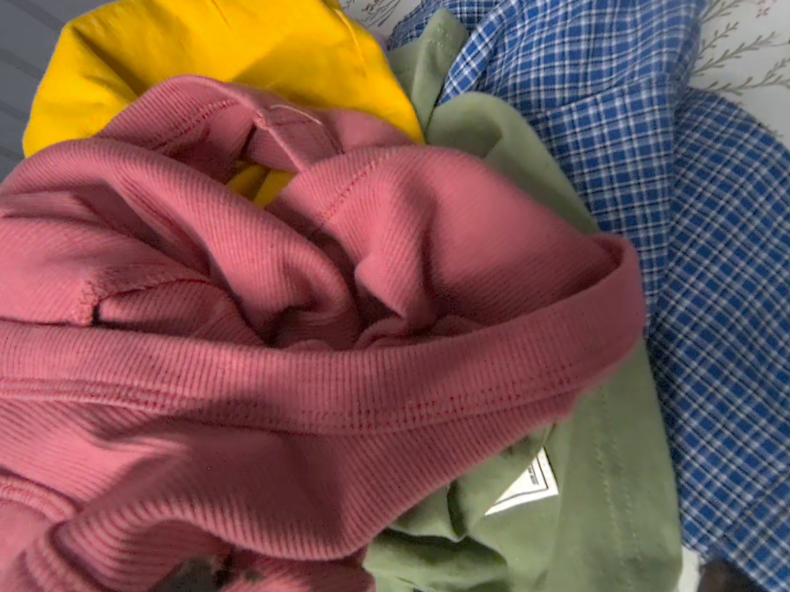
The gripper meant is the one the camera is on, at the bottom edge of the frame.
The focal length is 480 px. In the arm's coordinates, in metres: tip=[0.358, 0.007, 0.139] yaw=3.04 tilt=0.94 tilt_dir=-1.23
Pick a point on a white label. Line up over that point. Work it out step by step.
White label: pixel (537, 485)
Where the gripper would land: (578, 547)
Offset right in the picture: about -0.017 m
Offset up in the picture: about 0.019 m
Picture right, in the arm's axes = (cos(yaw), sin(yaw)) = (cos(3.04), sin(3.04)) = (-0.995, 0.101)
Picture up, in the arm's axes = (-sin(yaw), cos(yaw)) = (-0.101, -0.995)
Move = offset right * picture right + offset up * picture up = -0.017 * (-0.995, 0.101) + 0.019 * (-0.101, -0.995) = (0.015, -0.021) m
Goal = tip + move = (0.358, 0.007) + (0.015, -0.021) = (0.373, -0.014) m
Distance to move = sqrt(0.015^2 + (-0.021)^2) = 0.026 m
Lined up already (within 0.02 m)? 0.026 >= 0.02, so no
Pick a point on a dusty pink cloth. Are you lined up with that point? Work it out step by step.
Dusty pink cloth: pixel (187, 374)
Where the gripper would land: (578, 547)
Offset right in the picture: about -0.068 m
Offset up in the picture: about 0.043 m
Picture right, in the arm's axes = (cos(yaw), sin(yaw)) = (cos(3.04), sin(3.04)) = (-0.995, 0.101)
Picture up, in the arm's axes = (-sin(yaw), cos(yaw)) = (-0.101, -0.995)
Move = offset right * picture right + offset up * picture up = -0.068 * (-0.995, 0.101) + 0.043 * (-0.101, -0.995) = (0.063, -0.050) m
Goal = tip + move = (0.358, 0.007) + (0.063, -0.050) = (0.421, -0.043) m
Distance to move = sqrt(0.063^2 + (-0.050)^2) = 0.080 m
Lined up (within 0.02 m)? 0.080 >= 0.02, so no
